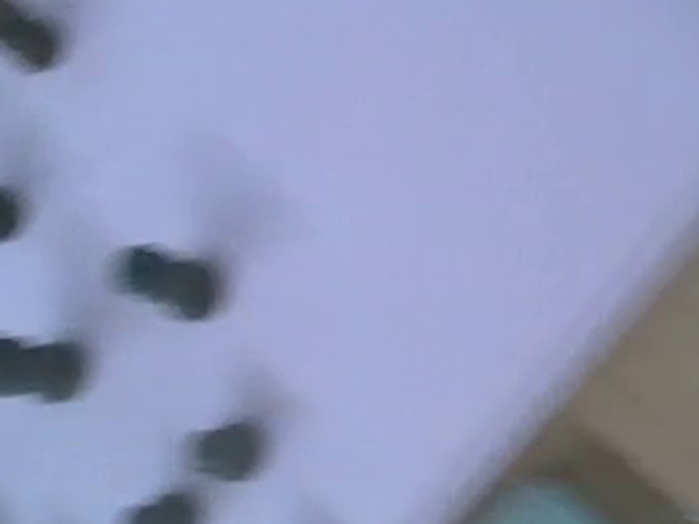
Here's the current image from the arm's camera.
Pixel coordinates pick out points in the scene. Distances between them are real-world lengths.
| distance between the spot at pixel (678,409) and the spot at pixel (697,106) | 3.2 inches |
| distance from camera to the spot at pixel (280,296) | 11.7 inches |
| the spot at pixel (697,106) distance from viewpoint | 11.1 inches |
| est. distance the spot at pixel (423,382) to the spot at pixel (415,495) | 1.2 inches |
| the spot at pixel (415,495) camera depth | 11.0 inches |
